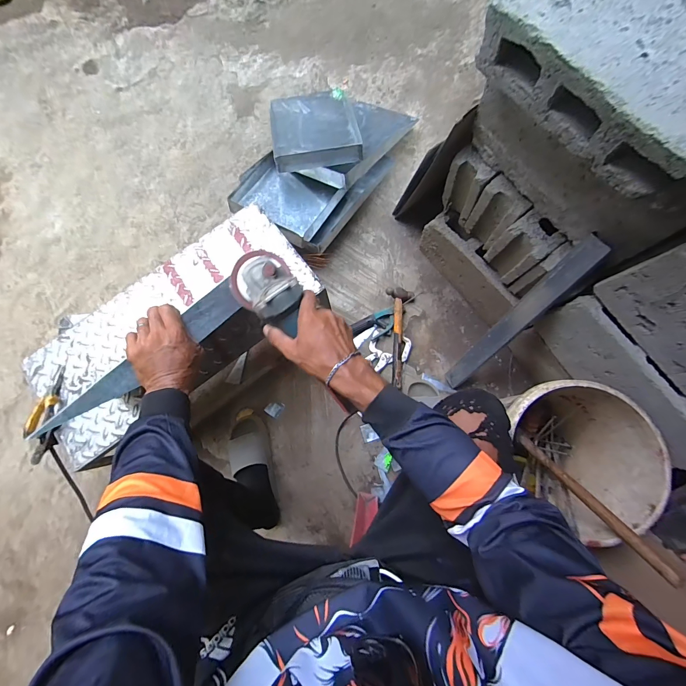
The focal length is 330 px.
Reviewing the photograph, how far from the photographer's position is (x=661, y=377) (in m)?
0.62

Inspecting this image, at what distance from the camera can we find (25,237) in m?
1.21

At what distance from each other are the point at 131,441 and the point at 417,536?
1.295 feet

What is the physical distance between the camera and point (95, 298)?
114.0 centimetres

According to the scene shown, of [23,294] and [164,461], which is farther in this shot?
[23,294]

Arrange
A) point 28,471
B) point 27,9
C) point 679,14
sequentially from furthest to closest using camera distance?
point 27,9 > point 28,471 > point 679,14

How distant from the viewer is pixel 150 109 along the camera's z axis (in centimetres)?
130.1

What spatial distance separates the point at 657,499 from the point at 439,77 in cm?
146.6

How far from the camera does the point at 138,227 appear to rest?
1.20 metres

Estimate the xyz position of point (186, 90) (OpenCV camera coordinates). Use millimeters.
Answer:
(-627, -1013, 1308)

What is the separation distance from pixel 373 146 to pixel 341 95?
0.27 metres

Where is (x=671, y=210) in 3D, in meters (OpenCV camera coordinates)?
(0.454, -0.183, 0.452)

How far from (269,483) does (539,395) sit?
0.74 meters

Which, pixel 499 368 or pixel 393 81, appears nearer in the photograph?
pixel 499 368

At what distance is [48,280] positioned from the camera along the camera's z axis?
1.17 m

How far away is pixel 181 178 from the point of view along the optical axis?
122.2cm

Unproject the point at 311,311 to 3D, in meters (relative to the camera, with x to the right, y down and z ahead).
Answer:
(-0.041, -0.042, 0.434)

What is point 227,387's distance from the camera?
1044mm

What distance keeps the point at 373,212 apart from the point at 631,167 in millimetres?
807

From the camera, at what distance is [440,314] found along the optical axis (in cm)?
107.2

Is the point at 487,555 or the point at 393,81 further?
the point at 393,81

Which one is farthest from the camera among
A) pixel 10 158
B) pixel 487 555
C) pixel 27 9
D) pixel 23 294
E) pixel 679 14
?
pixel 27 9

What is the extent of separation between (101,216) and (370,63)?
118.9 cm
